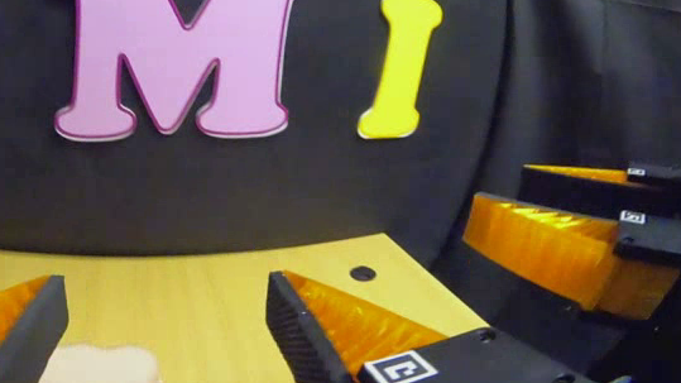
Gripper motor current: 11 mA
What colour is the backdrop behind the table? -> The backdrop is black.
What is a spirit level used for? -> A spirit level is used to check whether a surface is perfectly horizontal or vertical.
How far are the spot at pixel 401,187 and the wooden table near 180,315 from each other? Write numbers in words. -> five hundred forty-two millimetres
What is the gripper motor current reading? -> 11 mA
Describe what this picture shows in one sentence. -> A gripper with orange and black fingers is held over a light wooden table, with two large colourful letters on a dark backdrop behind it.
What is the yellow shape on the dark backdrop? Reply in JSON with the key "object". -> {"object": "letter I"}
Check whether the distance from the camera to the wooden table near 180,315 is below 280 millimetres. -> no
